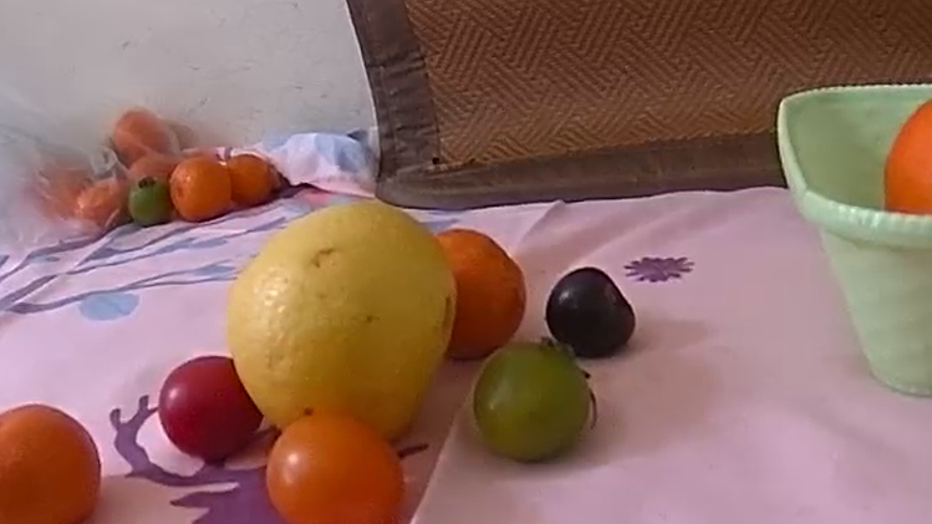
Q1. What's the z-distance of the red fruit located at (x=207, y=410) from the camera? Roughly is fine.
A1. around 250 millimetres

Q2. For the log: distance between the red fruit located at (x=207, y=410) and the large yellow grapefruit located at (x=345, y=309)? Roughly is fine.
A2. around 58 millimetres

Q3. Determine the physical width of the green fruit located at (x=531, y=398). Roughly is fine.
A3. around 29 millimetres

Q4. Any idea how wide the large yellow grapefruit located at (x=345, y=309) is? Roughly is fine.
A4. around 56 millimetres

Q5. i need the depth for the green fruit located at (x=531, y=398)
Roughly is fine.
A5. around 218 millimetres

